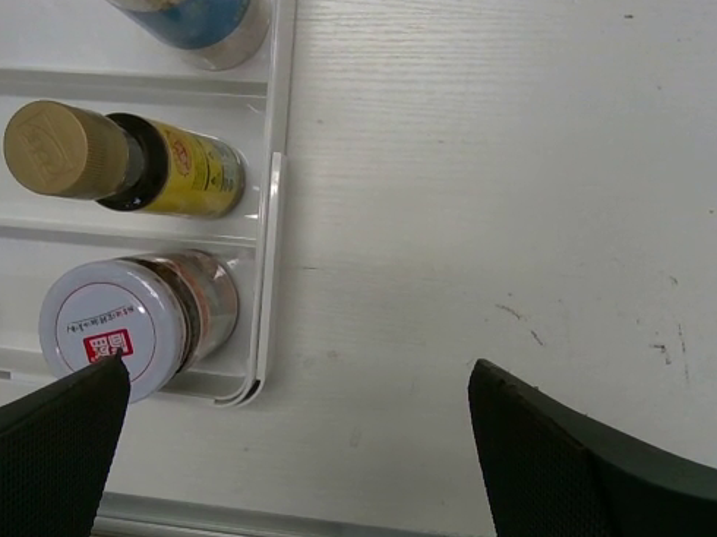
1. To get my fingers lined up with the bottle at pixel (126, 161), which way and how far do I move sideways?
Roughly 5.8 centimeters to the left for the bottle at pixel (126, 161).
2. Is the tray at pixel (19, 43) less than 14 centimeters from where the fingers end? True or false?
False
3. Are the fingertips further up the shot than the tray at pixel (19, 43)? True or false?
False.
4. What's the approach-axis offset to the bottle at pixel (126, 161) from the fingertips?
7.5 centimeters forward.
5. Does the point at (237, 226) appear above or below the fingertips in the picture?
In the picture, the point at (237, 226) is above the fingertips.
